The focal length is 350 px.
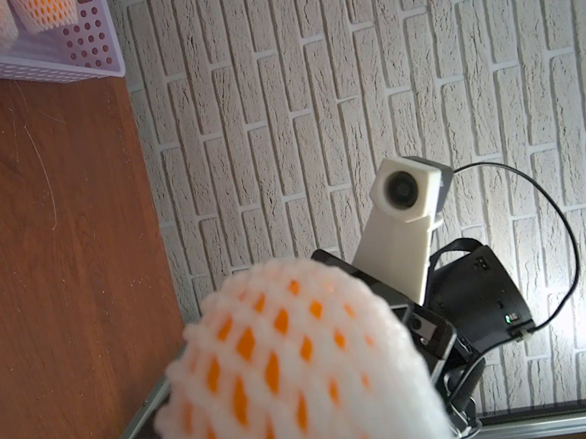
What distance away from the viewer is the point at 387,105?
0.634 meters

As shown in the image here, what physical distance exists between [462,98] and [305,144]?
0.293m

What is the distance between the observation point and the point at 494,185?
0.649m

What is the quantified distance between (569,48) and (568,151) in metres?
0.167

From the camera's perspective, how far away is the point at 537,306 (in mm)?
691

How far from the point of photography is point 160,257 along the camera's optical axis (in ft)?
2.090

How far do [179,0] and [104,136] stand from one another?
0.291 m

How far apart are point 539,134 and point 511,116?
0.194 feet

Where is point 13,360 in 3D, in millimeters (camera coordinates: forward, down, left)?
(340, 124, 266)

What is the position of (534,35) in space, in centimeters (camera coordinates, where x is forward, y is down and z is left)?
(58.9, -30.0, -41.8)

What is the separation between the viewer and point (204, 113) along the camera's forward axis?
665 mm

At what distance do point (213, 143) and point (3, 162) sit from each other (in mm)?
360

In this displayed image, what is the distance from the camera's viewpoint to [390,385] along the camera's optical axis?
0.082 m

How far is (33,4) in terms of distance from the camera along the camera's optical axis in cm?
37.5

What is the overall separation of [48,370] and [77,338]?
4.8 centimetres

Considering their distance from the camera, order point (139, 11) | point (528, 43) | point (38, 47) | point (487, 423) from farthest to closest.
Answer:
1. point (487, 423)
2. point (139, 11)
3. point (528, 43)
4. point (38, 47)

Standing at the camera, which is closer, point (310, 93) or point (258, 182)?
point (310, 93)

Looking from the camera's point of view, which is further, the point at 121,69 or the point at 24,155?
the point at 121,69

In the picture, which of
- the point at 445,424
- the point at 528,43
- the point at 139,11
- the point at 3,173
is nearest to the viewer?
the point at 445,424

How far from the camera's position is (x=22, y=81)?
1.272 ft

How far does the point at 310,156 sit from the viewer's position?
0.666 metres

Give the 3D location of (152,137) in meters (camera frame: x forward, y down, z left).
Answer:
(0.683, -0.154, 0.277)

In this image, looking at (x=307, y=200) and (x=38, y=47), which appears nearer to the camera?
(x=38, y=47)
